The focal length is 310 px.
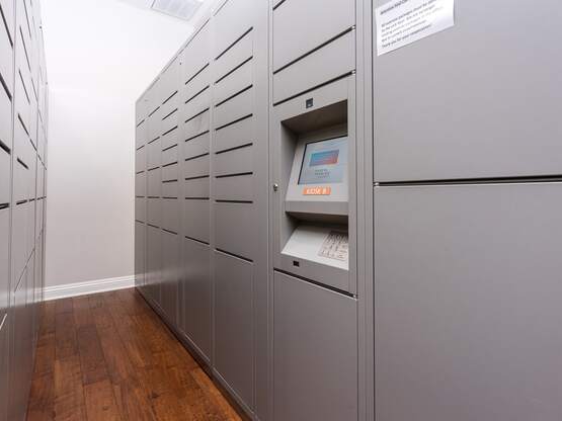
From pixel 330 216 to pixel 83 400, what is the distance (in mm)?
1747

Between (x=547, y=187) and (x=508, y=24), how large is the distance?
1.13ft

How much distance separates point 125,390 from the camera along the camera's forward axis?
182 cm

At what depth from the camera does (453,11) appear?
0.72 m

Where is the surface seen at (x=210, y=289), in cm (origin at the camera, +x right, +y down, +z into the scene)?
(-44, 49, 193)

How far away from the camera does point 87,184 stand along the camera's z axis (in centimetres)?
361

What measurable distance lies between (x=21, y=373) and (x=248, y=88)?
1666 mm

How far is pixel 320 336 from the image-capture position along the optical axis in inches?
43.6

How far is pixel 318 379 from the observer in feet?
3.63

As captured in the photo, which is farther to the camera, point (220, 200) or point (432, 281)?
point (220, 200)

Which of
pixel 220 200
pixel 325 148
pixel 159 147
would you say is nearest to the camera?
pixel 325 148

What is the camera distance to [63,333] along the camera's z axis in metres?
2.57

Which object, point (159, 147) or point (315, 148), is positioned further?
point (159, 147)

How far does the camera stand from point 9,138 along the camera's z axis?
1043 millimetres

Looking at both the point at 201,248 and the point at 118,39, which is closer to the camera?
the point at 201,248

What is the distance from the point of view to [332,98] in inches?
41.0

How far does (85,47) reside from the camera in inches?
139

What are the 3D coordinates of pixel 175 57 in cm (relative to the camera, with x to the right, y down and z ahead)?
(-83, -120, 244)

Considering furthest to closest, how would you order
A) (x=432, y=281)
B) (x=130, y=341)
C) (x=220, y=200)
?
(x=130, y=341) → (x=220, y=200) → (x=432, y=281)

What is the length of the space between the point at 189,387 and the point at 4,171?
4.88 ft

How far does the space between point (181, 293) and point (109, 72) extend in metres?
2.93

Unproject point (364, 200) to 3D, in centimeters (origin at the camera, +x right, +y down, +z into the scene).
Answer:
(25, -3, 95)

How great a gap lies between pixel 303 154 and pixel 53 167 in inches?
131
